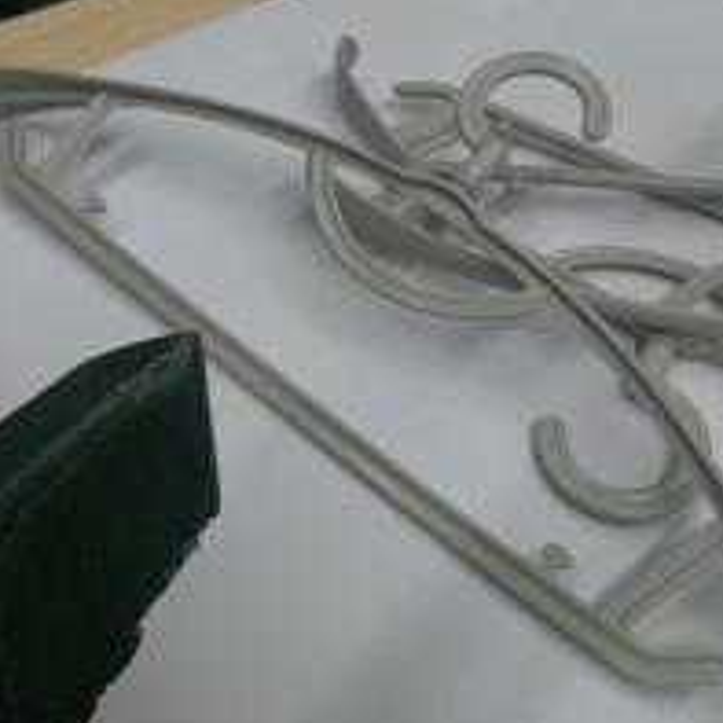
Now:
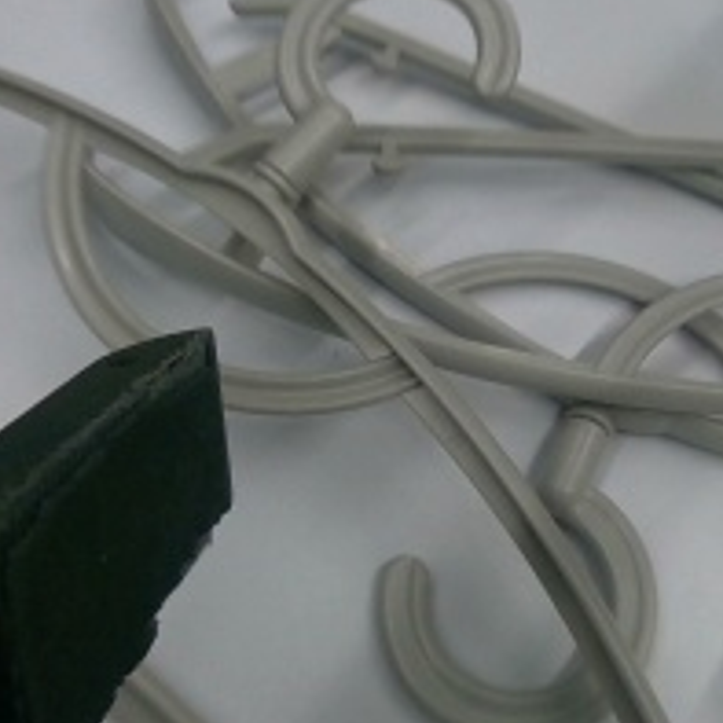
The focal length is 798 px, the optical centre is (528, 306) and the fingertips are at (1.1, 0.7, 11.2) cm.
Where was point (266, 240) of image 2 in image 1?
[459, 219]
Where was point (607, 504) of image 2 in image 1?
[676, 388]
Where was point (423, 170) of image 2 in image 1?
[534, 196]
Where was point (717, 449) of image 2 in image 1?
out of view
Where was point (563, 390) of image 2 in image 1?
[642, 323]
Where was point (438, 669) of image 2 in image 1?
[578, 479]
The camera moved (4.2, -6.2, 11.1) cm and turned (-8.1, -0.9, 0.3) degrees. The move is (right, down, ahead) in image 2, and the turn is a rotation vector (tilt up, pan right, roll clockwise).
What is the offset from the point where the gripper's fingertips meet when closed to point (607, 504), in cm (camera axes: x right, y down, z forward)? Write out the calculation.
Match in image 1: (676, 388)
Lens distortion: small
Without the rotation = (676, 388) rotated by (8.1, 0.9, -0.3) degrees = (688, 274)
Shift in y = 274 − 504 = -230 px
Pixels from centre = 274 − 306 = -32 px
Depth = (focal length × move down − pixels from centre × move ahead) ÷ shift = (798 × (-6.2) − (-32) × 11.1) ÷ (-230) = (-4947.6 − (-355.2)) ÷ (-230) = -4592.4 ÷ (-230) = 20.0 cm
Right of the camera = (x − centre x) × depth ÷ focal length = (607 − 528) × 20.0 ÷ 798 = 2.0 cm
Down from the camera = (y − centre y) × depth ÷ focal length = (504 − 306) × 20.0 ÷ 798 = 5.0 cm
From the fingertips = (right, down, depth) − fingertips = (2.0, 5.0, 20.0) − (1.1, 0.7, 11.2) = (0.9, 4.3, 8.8) cm
Between the fingers? no
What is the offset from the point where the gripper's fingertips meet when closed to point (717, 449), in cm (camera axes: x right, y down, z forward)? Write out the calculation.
Match in image 1: out of view, so can't triangulate
Depth ≈ 22.0 cm
Right of the camera = (x − centre x) × depth ÷ focal length = (717 − 528) × 22.0 ÷ 798 = 5.2 cm
Down from the camera = (y − centre y) × depth ÷ focal length = (449 − 306) × 22.0 ÷ 798 = 3.9 cm
From the fingertips = (right, down, depth) − fingertips = (5.2, 3.9, 22.0) − (1.1, 0.7, 11.2) = (4.1, 3.2, 10.8) cm
Between the fingers? no
